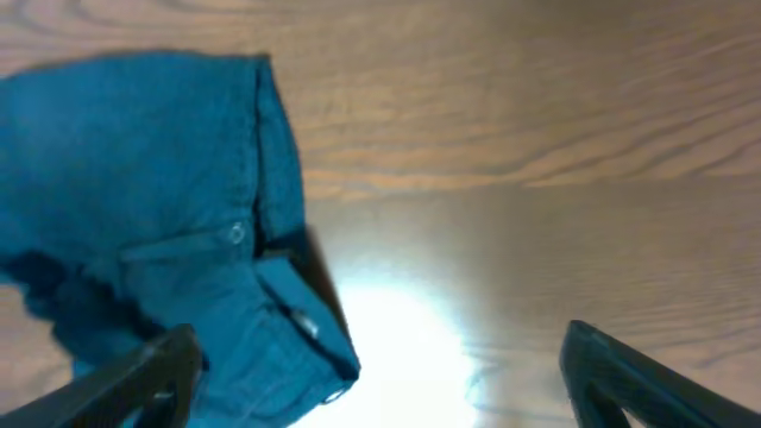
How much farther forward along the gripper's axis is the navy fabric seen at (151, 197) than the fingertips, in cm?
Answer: 33.9 cm
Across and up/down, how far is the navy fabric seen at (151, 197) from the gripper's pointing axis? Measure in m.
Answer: 0.265 m left; 0.099 m down
